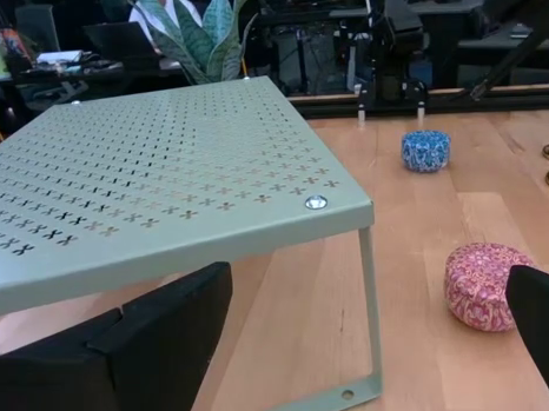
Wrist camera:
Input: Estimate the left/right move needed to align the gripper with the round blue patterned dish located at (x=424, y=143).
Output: 107 millimetres to the right
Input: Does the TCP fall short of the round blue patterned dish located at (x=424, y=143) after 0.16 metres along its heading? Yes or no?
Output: Yes
